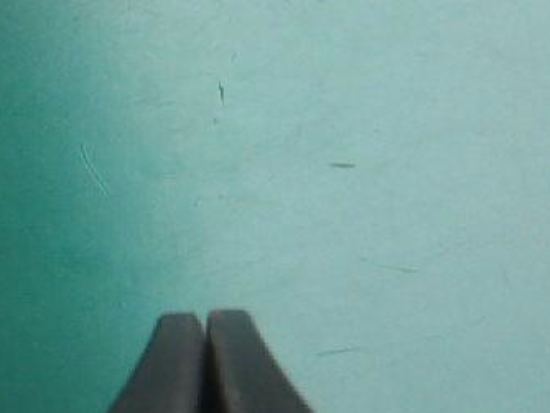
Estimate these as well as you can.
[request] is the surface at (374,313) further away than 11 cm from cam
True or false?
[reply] True
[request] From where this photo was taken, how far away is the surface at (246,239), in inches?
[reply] About 10.8 in
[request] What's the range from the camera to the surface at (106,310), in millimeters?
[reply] About 264 mm
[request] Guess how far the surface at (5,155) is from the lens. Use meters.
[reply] About 0.282 m
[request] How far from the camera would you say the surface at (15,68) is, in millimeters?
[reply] About 295 mm
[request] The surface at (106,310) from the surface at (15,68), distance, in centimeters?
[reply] About 10.0 cm
